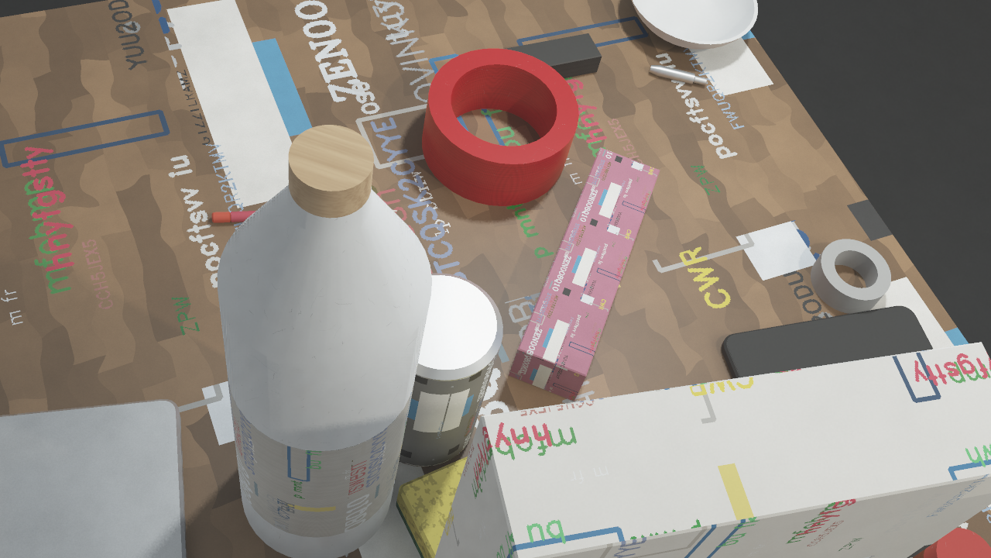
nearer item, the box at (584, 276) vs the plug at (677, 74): The box.
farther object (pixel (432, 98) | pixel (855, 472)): Pixel (432, 98).
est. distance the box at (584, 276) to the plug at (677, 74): 9 in.
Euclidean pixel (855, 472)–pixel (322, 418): 9 in.
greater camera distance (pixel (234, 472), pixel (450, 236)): Pixel (450, 236).
